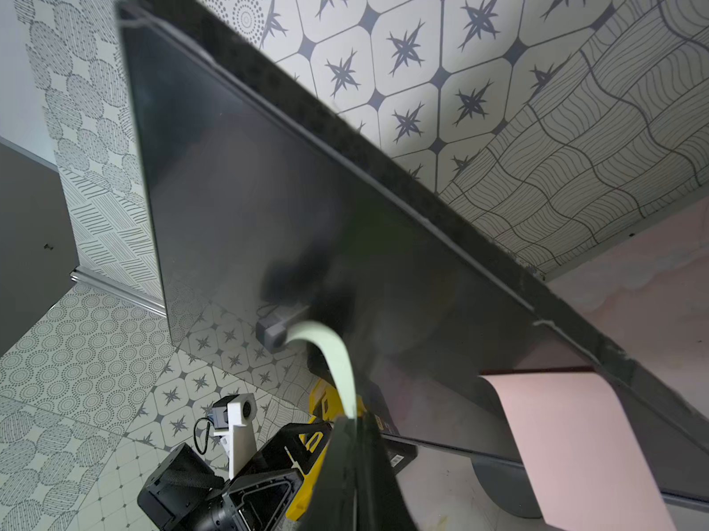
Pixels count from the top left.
By how much does the camera's distance to the point at <116, 302> exceed its distance to the point at <120, 127> (millimeters)?
391 mm
Is the point at <550, 380> set back farther from the camera than the point at <633, 71>? Return a boolean.
False
What's the distance to the point at <8, 67> from the camera position (millimeters)?
609 mm
From the camera, how far is the point at <578, 362> (millimeters)?
114 mm
Length of the straight line joining the point at <120, 127> and the point at <460, 508> (millimeters)?
876 mm
What's the depth of the point at <460, 508> in this frame (millimeters)?
527 mm
